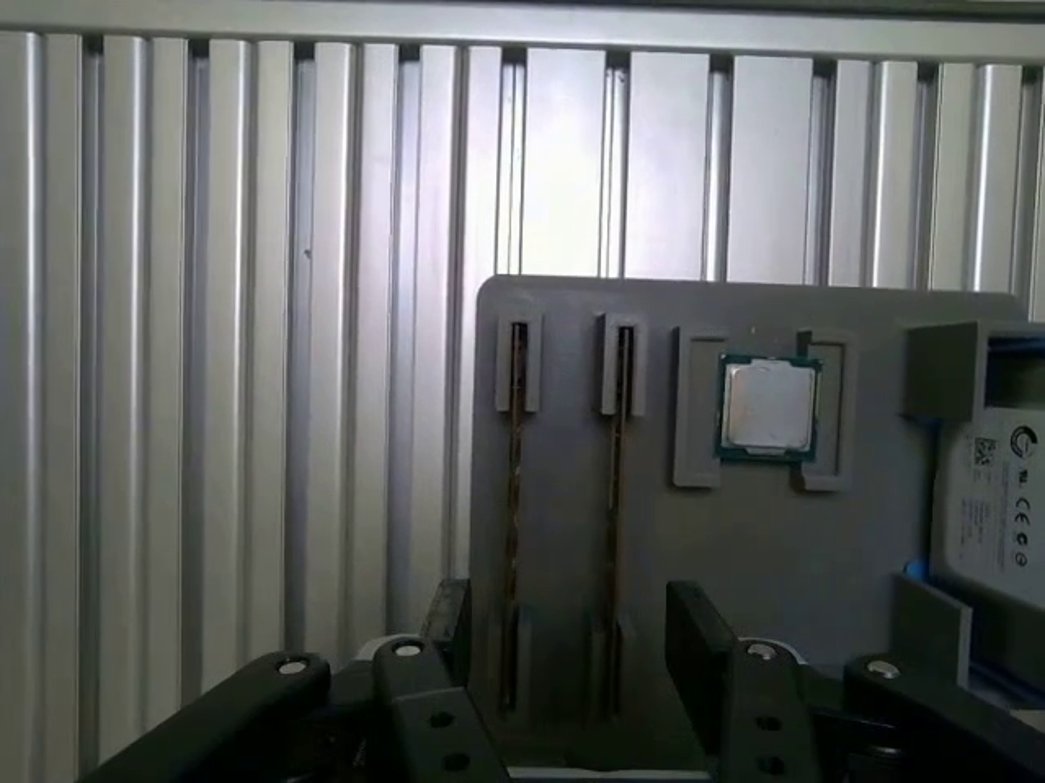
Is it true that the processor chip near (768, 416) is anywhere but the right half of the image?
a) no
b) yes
a

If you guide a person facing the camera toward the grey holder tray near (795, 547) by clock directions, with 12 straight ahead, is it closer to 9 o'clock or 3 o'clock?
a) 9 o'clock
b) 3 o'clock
a

